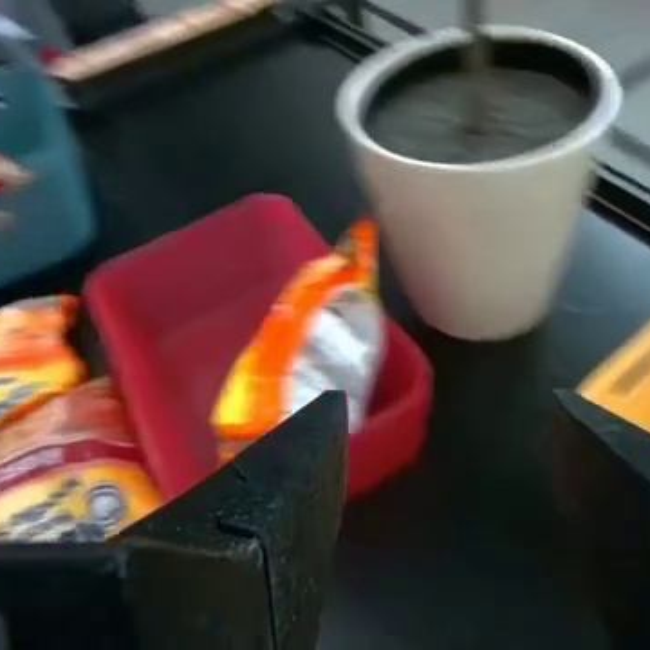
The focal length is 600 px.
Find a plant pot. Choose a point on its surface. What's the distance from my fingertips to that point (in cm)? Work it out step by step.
Where the fingertips would meet: at (461, 425), depth ≈ 10.9 cm
Plant pot: at (477, 217), depth ≈ 26.6 cm
Forward = object depth − fingertip depth = 26.6 − 10.9 = 15.7 cm
Right of the fingertips ≈ 2.2 cm
Down from the fingertips ≈ -6.6 cm
Straight-line distance = √(forward² + right² + down²) = √(15.7² + 2.2² + (-6.6)²) = 17.2 cm
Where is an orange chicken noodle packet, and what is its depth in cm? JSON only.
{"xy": [313, 352], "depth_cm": 23.0}
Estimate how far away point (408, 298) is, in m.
0.375
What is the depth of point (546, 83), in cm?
31.3
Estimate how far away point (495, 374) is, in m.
0.348
